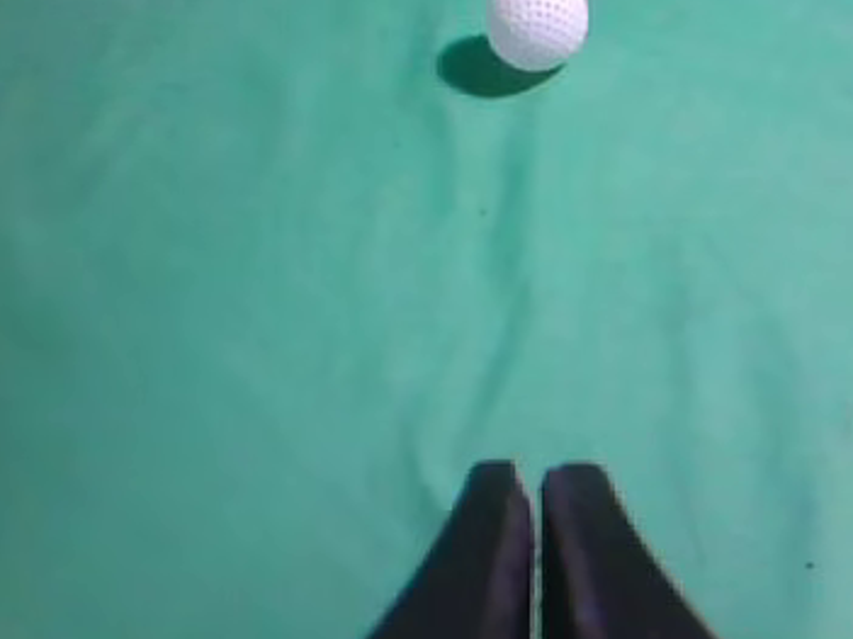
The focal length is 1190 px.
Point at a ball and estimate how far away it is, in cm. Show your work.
Pixel: (538, 20)
Edge pixels: (489, 18), (586, 18)
Size in the image = 586 − 489 = 97 px
Physical size ≈ 3.7 cm
Distance = focal length × physical size / size in the image = 1190 × 3.7 / 97 = 45.4 cm
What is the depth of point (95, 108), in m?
0.506
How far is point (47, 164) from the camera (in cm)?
48.4
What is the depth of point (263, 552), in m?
0.342
